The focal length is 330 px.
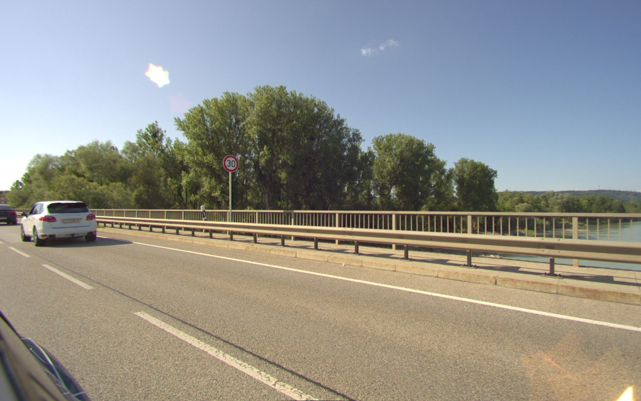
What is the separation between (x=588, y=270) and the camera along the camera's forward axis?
19.5ft

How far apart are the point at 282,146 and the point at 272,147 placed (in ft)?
9.39

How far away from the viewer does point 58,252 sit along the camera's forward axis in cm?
1109

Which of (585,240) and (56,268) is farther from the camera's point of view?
(56,268)

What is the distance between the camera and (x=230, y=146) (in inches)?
2906

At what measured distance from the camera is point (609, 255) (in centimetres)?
489

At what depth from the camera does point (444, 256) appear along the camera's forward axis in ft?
25.0

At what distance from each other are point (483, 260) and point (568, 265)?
1.44m

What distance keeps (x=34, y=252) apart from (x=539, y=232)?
575 inches

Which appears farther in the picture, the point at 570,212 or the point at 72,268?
the point at 72,268

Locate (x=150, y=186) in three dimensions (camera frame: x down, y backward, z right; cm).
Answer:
(-222, -6138, -3050)

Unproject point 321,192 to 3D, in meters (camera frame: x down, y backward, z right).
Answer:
(-1.52, -76.29, 1.34)

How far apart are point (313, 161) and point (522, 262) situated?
7012cm

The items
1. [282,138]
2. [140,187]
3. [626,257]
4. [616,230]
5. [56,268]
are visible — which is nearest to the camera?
[626,257]

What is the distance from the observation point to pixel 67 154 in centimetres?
7165

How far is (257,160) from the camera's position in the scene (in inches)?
2899

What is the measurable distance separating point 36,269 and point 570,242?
11.1 m

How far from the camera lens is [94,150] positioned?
56901 mm

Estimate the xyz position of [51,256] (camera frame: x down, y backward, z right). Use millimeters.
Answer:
(1691, -10078, -7988)

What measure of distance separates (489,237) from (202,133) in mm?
75653

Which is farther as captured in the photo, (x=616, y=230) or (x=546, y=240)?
(x=616, y=230)

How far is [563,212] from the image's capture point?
20.9ft

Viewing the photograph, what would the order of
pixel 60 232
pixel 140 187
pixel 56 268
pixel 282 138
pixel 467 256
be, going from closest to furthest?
pixel 467 256, pixel 56 268, pixel 60 232, pixel 140 187, pixel 282 138
